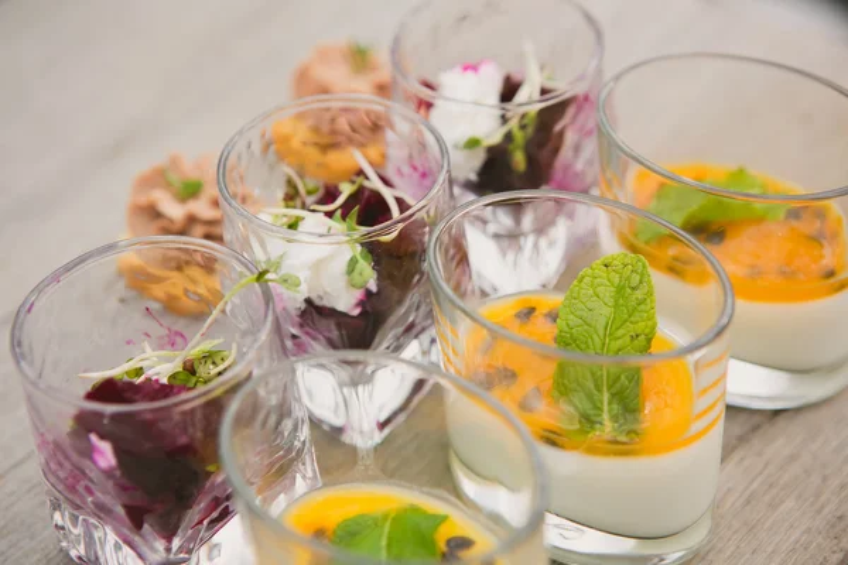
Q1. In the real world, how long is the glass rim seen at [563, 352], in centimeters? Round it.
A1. Somewhere around 7 cm.

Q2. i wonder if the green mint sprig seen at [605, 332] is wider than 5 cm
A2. No

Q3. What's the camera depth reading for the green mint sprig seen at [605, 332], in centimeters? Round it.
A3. The camera is 38 cm from the green mint sprig seen at [605, 332].

